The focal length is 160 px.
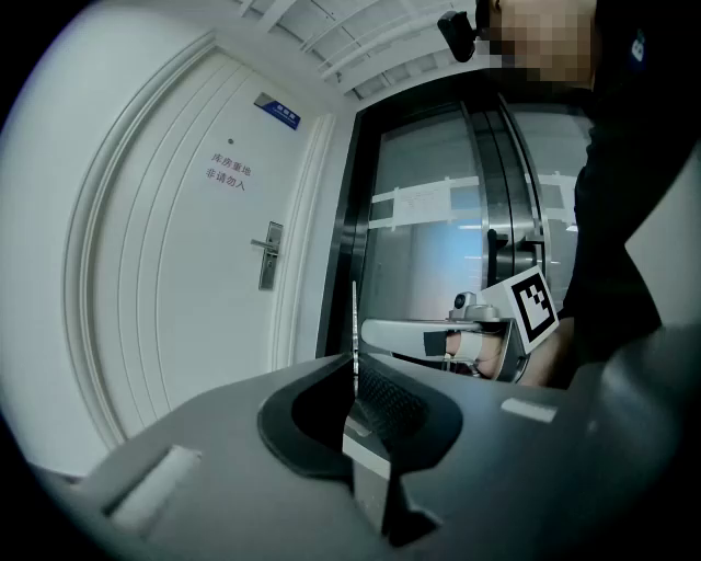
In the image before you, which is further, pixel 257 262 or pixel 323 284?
pixel 323 284

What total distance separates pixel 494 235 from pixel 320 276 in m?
0.920

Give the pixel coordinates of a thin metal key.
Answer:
(355,325)

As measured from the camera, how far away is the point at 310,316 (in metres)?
0.894

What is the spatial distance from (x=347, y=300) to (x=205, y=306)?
29.00 inches

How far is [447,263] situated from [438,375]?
776mm

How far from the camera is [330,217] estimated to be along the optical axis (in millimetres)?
984

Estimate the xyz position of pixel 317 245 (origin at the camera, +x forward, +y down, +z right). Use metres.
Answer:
(0.917, -0.173, -0.210)

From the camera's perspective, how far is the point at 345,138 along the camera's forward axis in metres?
1.054

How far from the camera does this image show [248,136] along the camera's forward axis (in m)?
0.566

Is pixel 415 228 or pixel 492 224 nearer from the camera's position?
pixel 492 224

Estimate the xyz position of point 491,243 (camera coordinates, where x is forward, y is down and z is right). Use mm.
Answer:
(611, -146, 617)

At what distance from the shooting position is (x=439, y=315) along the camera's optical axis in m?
0.713

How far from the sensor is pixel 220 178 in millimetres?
517

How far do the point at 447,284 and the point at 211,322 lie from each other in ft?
3.403

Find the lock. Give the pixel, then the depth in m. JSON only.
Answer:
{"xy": [269, 255], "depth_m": 0.729}

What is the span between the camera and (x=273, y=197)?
72.4 centimetres

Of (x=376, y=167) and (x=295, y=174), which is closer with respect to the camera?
(x=295, y=174)

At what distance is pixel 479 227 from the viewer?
25.73 inches
